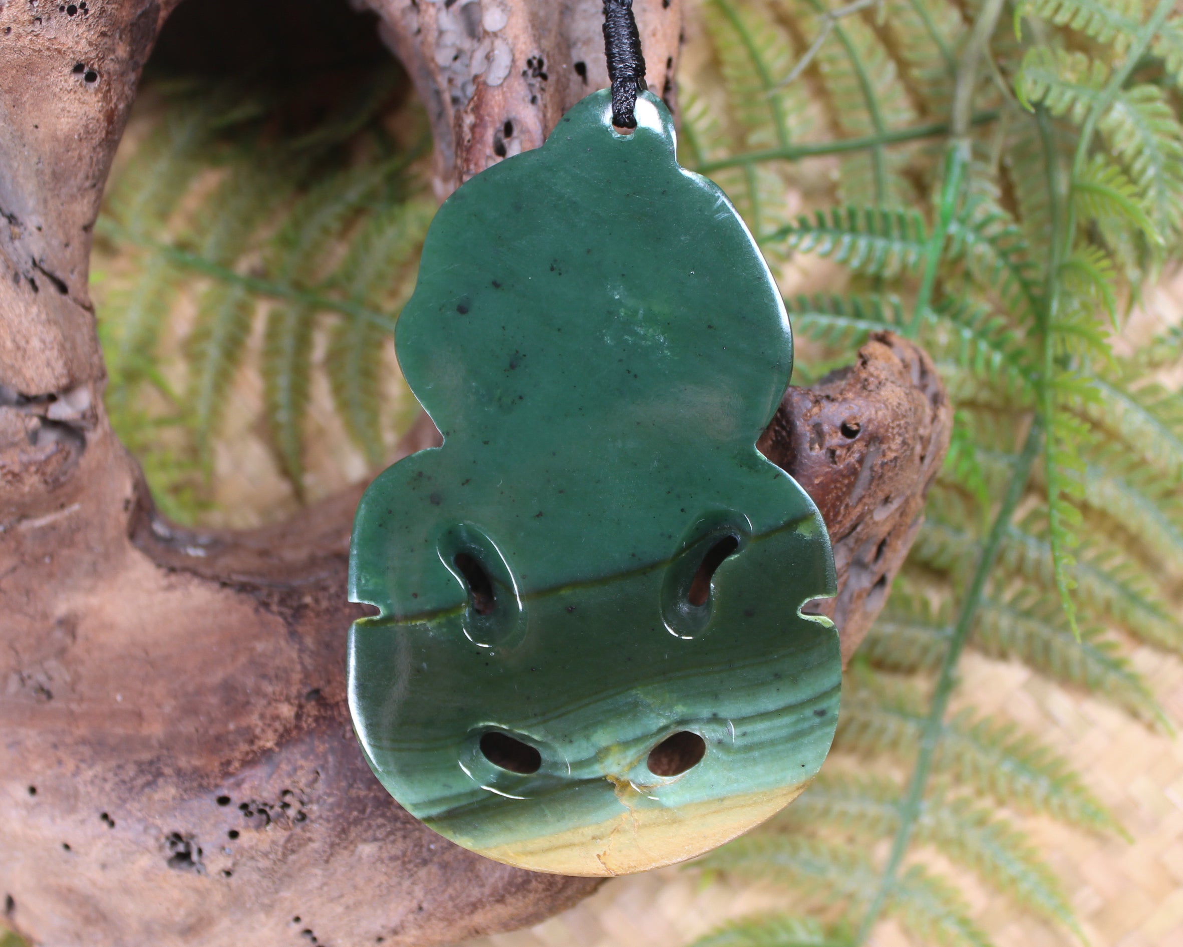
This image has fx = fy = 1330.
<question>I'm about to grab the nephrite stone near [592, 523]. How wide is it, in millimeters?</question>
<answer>I'd estimate 47 millimeters.</answer>
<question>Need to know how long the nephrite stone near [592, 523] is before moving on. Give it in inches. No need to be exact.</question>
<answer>around 3 inches</answer>
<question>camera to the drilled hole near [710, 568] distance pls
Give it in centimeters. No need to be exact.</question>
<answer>Somewhere near 14 centimeters.</answer>
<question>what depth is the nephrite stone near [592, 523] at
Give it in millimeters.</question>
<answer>The camera is 134 millimeters from the nephrite stone near [592, 523].</answer>
